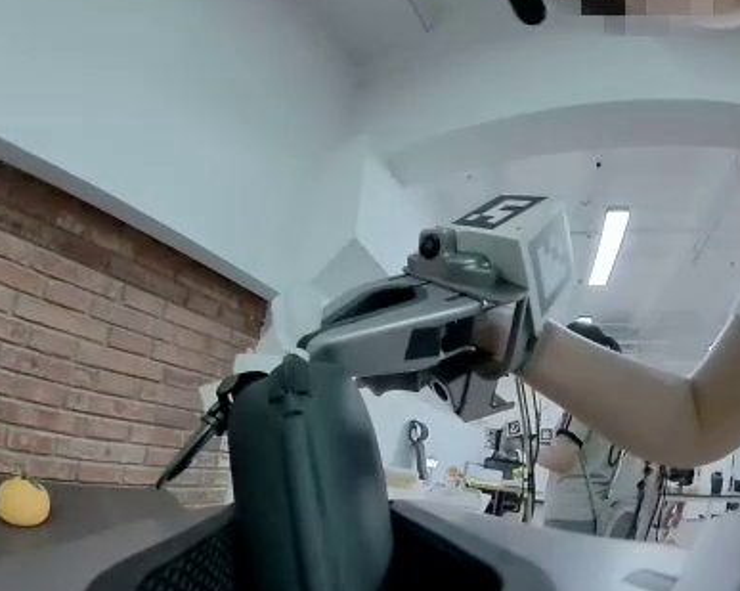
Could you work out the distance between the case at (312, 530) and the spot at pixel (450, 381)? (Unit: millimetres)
~146 mm
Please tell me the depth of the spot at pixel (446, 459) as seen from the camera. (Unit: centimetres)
~282.8 cm
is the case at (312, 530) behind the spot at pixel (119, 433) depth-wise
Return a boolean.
False
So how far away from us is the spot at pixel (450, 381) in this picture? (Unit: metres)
~0.195 m
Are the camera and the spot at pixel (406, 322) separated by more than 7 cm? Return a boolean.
True
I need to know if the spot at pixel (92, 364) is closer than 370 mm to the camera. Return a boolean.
False
